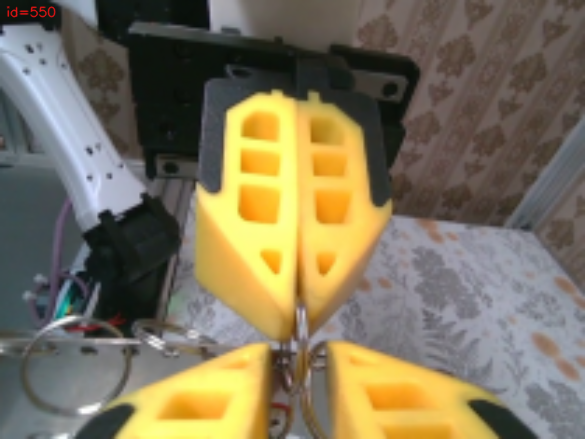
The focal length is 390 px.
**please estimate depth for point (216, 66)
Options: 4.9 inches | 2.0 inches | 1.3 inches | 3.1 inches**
4.9 inches

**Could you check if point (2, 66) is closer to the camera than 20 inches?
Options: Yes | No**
Yes

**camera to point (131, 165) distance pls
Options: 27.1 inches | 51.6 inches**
27.1 inches

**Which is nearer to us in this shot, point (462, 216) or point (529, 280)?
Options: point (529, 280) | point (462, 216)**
point (529, 280)

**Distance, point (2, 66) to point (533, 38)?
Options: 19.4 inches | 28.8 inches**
28.8 inches

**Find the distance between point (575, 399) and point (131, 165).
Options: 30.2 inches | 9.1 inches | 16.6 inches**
30.2 inches

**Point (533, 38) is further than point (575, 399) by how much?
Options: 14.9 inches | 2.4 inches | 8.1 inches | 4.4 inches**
4.4 inches

